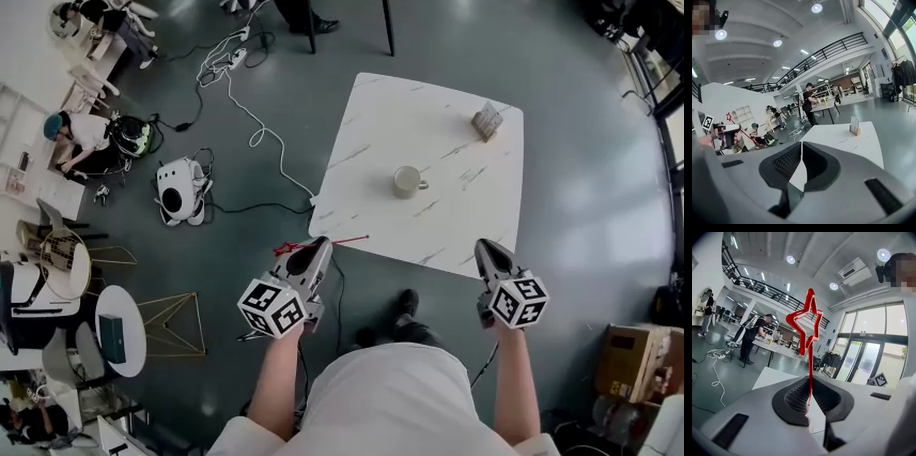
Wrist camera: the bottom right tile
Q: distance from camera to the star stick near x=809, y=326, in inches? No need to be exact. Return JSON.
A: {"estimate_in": 167}
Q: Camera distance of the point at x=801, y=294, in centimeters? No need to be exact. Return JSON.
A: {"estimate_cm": 412}
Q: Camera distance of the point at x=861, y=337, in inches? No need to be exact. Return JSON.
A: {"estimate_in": 94}
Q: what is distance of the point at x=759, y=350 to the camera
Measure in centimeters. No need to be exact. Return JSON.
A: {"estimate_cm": 287}
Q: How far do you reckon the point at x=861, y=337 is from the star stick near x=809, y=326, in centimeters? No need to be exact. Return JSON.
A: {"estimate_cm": 304}
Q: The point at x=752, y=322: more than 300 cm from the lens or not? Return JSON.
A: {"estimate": false}
